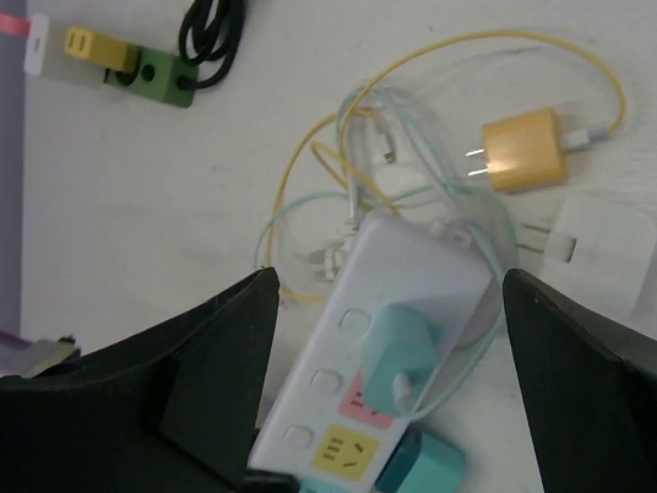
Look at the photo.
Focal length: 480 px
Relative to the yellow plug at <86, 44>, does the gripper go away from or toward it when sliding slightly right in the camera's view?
Away from.
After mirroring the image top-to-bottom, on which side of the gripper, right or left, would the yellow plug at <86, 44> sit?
Left.
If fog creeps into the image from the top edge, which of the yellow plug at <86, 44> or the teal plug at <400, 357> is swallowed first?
The yellow plug.
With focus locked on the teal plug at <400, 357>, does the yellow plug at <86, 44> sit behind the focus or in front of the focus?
Behind the focus.
